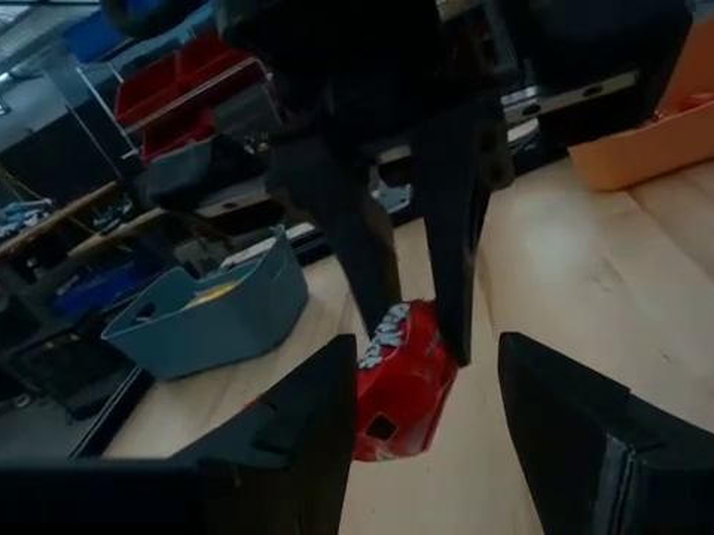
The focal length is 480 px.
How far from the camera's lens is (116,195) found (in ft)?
11.176

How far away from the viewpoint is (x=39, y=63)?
3.817 m

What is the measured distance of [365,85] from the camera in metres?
0.161

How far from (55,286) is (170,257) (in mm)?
724

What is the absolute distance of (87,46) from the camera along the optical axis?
10.619 ft

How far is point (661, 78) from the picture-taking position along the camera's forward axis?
5.71 inches

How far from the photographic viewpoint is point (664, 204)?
1.194 ft

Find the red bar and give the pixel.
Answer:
(397, 378)

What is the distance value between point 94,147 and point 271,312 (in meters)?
3.950

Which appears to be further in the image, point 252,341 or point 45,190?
point 45,190

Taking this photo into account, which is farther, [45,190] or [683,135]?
[45,190]

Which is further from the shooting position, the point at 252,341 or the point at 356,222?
the point at 252,341

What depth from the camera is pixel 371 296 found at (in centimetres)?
16.1

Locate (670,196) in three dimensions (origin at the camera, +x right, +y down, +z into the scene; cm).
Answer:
(24.7, -5.6, 36.7)

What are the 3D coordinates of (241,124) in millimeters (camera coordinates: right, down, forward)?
(-714, -893, 3030)

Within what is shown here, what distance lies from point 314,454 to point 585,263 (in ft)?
1.095

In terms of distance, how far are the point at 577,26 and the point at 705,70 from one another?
422 mm

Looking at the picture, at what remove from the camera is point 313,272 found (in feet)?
1.964
